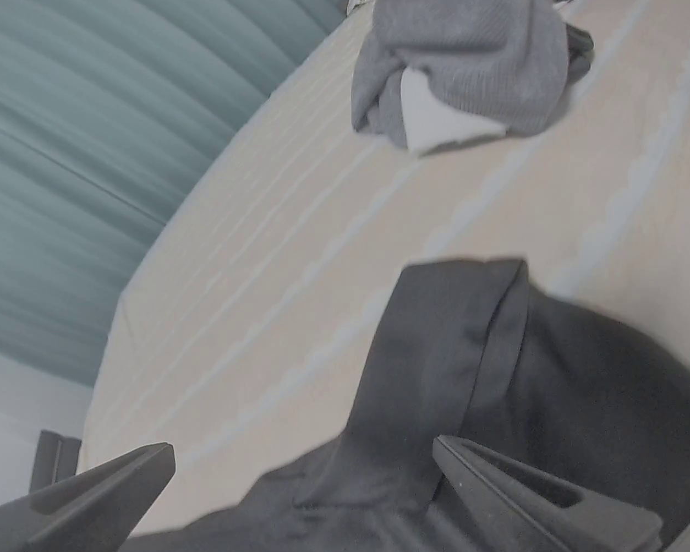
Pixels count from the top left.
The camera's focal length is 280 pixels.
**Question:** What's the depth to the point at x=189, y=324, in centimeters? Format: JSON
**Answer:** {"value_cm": 36.6}

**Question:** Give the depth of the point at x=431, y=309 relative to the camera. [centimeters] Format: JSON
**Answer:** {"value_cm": 15.9}

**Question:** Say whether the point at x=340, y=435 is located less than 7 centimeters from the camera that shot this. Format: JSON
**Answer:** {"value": false}

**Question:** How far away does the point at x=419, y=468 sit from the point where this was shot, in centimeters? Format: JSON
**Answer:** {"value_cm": 11.6}

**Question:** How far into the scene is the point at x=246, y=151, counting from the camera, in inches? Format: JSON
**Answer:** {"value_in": 25.7}

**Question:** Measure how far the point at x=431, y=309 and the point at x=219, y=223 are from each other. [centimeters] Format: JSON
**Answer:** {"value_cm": 45.7}

